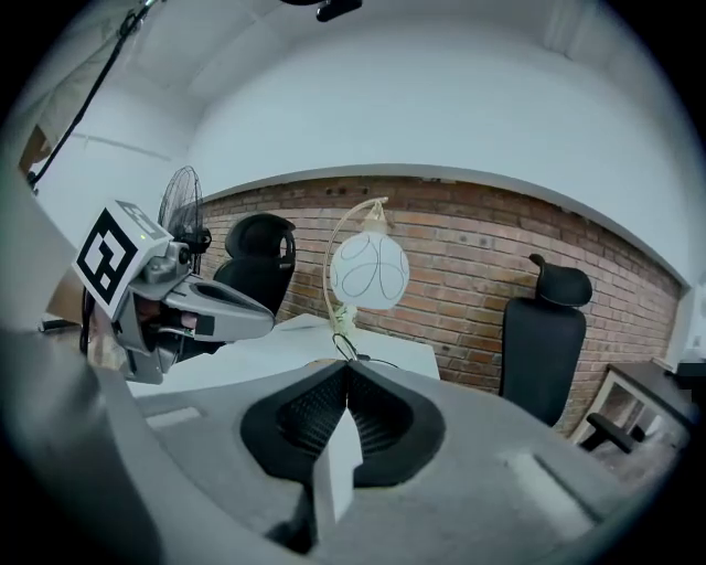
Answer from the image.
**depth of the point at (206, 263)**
Approximately 50.0 inches.

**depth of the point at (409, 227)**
Approximately 27.1 inches.

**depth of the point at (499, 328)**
Approximately 22.6 inches.

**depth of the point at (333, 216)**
Approximately 31.7 inches.

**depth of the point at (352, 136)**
Approximately 23.8 inches.

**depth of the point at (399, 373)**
Approximately 3.5 inches.

